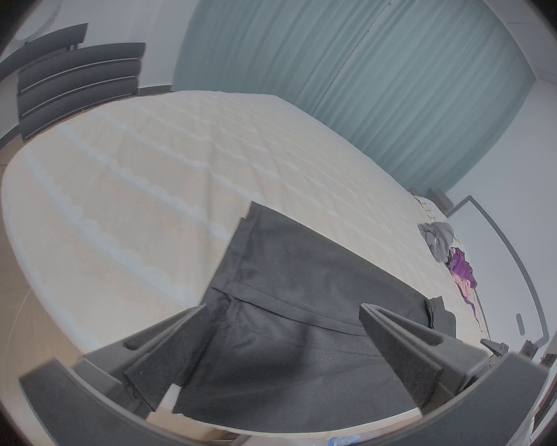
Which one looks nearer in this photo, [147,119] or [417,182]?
[147,119]

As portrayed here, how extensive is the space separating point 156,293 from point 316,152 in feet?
1.742

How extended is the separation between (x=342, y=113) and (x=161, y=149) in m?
1.567

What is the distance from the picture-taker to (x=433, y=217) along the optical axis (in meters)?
1.010

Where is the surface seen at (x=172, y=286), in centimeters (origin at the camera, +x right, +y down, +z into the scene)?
(-8.7, 5.1, 11.7)

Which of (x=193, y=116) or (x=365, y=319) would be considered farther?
(x=193, y=116)

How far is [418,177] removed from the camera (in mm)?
1395

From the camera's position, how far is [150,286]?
107mm

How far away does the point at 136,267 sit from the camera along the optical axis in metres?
0.109

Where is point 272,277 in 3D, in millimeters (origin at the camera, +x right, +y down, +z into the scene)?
(-6, 51, 153)

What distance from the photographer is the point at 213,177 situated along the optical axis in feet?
0.715

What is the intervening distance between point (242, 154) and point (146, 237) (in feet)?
0.727

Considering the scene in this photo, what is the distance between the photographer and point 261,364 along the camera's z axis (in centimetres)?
9.9

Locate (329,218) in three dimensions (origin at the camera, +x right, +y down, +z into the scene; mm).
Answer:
(92, -9, 290)

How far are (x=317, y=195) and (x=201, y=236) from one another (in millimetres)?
233

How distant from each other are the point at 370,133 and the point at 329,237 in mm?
1556

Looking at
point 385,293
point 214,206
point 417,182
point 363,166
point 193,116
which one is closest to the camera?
point 214,206

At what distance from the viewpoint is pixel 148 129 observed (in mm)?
218

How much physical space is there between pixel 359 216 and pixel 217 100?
552 mm

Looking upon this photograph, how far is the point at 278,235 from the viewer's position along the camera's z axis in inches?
7.59

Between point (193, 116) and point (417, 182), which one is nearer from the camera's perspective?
point (193, 116)

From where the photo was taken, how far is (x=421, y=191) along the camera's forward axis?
1506 millimetres

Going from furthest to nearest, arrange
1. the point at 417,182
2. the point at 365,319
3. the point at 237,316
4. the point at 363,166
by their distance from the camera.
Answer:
the point at 417,182, the point at 363,166, the point at 237,316, the point at 365,319
